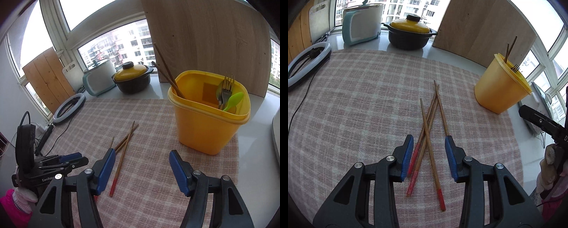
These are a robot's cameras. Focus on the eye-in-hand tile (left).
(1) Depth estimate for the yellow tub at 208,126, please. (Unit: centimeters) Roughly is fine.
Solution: 14
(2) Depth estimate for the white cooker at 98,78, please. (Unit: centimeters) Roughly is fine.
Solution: 48
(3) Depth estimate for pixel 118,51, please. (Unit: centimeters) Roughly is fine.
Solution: 54
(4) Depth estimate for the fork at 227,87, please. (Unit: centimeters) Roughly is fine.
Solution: 16
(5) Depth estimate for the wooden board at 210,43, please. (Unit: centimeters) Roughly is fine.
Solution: 25
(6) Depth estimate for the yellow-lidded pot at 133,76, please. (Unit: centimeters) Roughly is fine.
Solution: 39
